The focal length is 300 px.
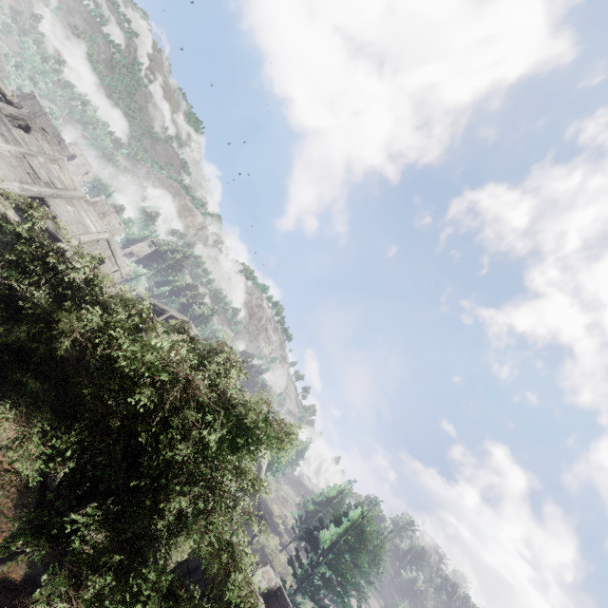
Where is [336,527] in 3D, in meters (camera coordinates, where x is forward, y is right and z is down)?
(22.44, 2.42, 16.51)

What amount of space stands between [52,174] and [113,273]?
572cm

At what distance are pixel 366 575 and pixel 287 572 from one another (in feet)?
39.0

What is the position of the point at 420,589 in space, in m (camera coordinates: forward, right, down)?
(69.69, 26.68, 65.44)

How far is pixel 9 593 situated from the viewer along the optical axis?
8.29m

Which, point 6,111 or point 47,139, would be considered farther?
point 47,139

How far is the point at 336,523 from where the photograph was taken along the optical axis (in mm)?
24344

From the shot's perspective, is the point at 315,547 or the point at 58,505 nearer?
the point at 58,505

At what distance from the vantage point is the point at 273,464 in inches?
1388

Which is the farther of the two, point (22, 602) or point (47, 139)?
point (47, 139)

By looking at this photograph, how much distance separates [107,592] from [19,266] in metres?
8.00

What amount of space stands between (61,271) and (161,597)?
24.8ft

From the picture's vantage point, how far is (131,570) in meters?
5.36

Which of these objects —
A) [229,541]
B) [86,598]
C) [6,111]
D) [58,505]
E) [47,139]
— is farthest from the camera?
[47,139]

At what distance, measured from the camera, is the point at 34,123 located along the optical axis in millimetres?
16422

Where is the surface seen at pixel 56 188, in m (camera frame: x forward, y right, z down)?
(15.32, -12.47, -5.82)

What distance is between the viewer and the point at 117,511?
6.96 metres

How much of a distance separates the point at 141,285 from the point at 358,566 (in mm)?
64365

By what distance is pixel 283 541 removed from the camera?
42.6m

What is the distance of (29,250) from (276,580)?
16486 millimetres

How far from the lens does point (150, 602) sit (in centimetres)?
493

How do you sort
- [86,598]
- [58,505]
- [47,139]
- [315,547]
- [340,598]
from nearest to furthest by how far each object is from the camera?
[86,598] < [58,505] < [47,139] < [340,598] < [315,547]

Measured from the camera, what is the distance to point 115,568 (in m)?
5.25
